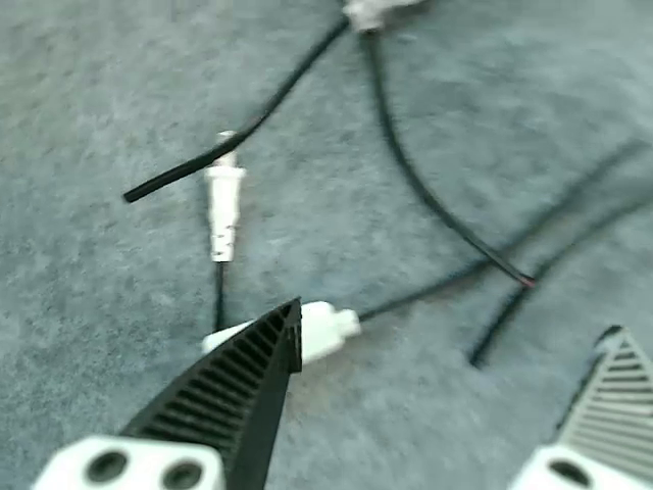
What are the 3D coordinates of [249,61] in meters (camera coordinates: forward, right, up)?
(0.211, -0.035, 0.083)

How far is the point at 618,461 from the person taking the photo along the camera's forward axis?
0.075 metres

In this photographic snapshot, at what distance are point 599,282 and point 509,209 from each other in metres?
0.043

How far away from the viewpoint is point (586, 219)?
0.599 feet

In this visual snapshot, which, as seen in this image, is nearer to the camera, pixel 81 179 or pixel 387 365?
pixel 387 365

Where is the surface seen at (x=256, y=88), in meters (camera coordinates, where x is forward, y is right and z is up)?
(0.209, -0.031, 0.071)

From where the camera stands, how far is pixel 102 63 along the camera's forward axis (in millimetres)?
221

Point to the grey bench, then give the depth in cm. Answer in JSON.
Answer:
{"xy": [93, 287], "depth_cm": 20.9}

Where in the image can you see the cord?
(408,300)

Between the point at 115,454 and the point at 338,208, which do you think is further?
the point at 338,208

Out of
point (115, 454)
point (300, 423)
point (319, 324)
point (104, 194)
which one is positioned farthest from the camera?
point (104, 194)

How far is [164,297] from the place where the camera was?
20.4cm

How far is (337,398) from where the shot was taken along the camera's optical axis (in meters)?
0.189

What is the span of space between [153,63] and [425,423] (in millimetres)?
200

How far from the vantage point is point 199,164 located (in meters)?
0.192

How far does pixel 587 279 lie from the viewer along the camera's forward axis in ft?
0.592

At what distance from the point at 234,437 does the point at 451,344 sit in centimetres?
12.2

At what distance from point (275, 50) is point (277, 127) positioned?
0.036m

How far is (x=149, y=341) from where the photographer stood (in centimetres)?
20.2
